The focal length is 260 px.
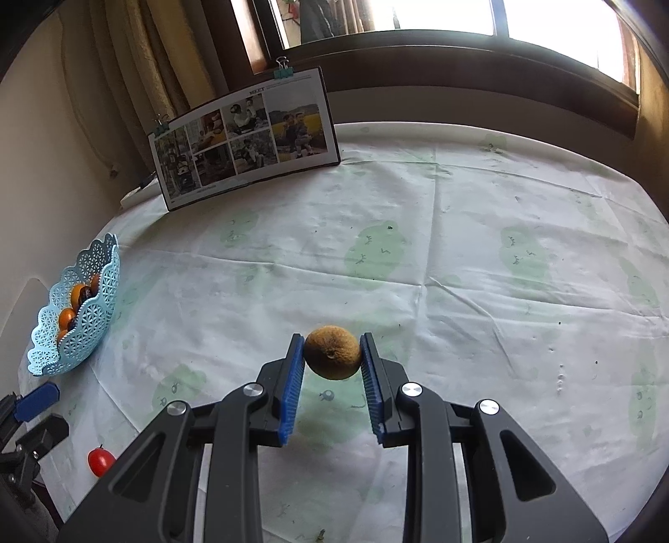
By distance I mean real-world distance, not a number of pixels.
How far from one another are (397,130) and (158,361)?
0.41m

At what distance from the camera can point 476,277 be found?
0.16 meters

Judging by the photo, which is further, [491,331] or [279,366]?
[491,331]

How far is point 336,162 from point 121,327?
0.33 m

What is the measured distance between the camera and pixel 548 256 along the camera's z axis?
0.504 ft

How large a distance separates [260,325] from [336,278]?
64mm

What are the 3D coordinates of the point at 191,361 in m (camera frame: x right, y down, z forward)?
(-0.102, 0.063, 0.159)

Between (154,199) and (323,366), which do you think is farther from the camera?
(154,199)

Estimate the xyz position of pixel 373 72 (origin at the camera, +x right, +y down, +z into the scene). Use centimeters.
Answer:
(10.5, -51.8, 50.2)

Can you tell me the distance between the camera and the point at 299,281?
19.1 centimetres

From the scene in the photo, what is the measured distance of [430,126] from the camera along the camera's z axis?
318 mm

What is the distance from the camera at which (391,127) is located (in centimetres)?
34.0

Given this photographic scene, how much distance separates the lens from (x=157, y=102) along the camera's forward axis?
52.1 cm

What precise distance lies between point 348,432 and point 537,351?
0.12 m

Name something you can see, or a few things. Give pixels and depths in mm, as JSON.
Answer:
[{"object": "fuzzy brown kiwi", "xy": [333, 352], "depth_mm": 106}]

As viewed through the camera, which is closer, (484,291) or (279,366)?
(279,366)

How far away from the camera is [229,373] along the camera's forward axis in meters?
0.15

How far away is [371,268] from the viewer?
0.19m
